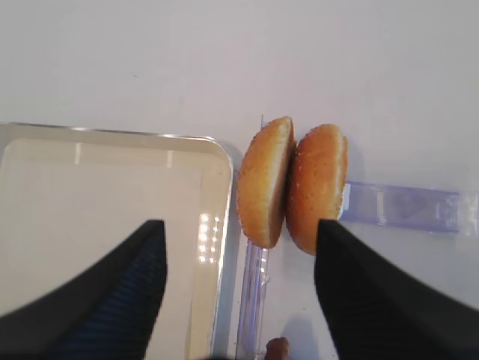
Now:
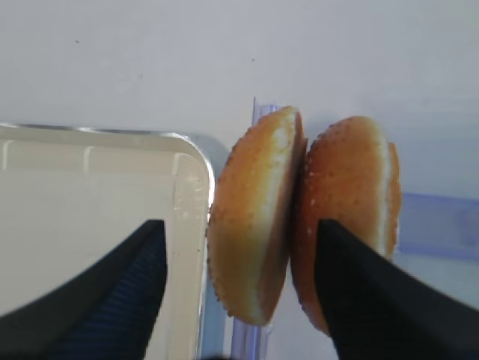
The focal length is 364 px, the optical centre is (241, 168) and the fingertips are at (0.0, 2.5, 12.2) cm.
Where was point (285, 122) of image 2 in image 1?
[285, 123]
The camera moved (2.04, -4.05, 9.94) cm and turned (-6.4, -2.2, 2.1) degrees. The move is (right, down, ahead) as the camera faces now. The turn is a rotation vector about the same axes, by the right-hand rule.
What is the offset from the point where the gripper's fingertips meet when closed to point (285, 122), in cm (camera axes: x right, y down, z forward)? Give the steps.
Match in image 1: (285, 123)
Lens distortion: small
Without the rotation = (285, 123) rotated by (6.4, 2.2, -2.1) degrees = (298, 79)
Disparity in y = 79 - 122 = -43 px
Pixels from centre = 79 - 168 = -89 px
Depth = (focal length · move down - pixels from centre · move ahead) / disparity = (364 · (-4.05) - (-89) · 9.94) / (-43) = (-1474.2 - (-884.66)) / (-43) = -589.54 / (-43) = 13.7 cm
Right of the camera = (x - centre x) · depth / focal length = (285 - 241) · 13.7 / 364 = 1.7 cm
Down from the camera = (y - centre y) · depth / focal length = (122 - 168) · 13.7 / 364 = -1.7 cm
Offset = (right, down, depth) - fingertips = (1.7, -1.7, 13.7) - (0.0, 2.5, 12.2) = (1.7, -4.2, 1.5) cm
Would the fingertips close on that exact spot? no
